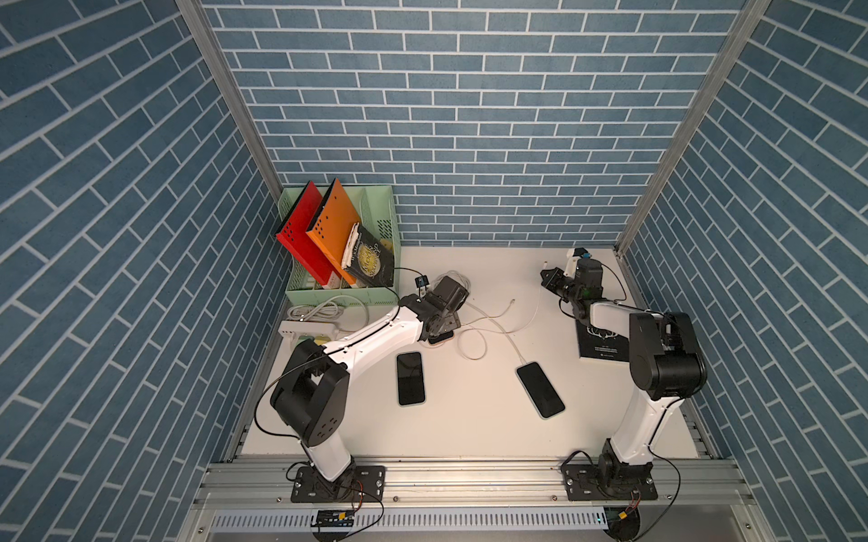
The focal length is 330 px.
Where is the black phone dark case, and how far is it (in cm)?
(534, 380), 90.7 cm
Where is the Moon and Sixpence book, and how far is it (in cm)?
(368, 262), 99.6 cm
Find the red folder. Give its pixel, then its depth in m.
(293, 232), 0.876 m
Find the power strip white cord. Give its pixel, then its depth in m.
(319, 310), 1.009 m
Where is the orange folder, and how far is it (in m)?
(332, 229), 0.954 m
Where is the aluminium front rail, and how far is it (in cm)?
(408, 484), 76.5 cm
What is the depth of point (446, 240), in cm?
124.5
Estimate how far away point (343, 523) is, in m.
0.731
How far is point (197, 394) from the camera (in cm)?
73.5
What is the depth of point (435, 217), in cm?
116.7
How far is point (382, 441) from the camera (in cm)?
79.2
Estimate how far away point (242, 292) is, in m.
0.903
